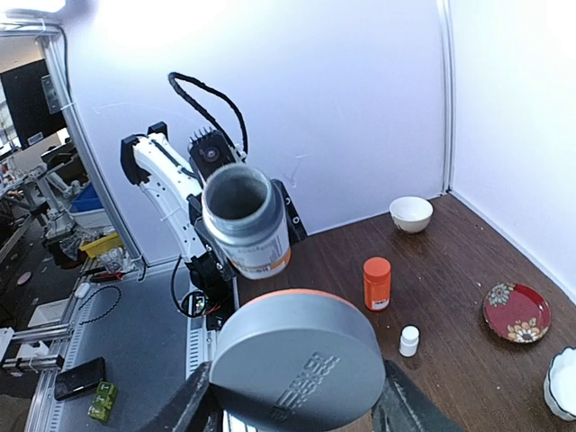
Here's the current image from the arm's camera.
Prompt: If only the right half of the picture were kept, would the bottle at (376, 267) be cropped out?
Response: no

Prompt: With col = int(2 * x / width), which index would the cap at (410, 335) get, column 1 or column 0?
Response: column 1

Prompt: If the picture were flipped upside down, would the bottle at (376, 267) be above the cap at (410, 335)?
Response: no

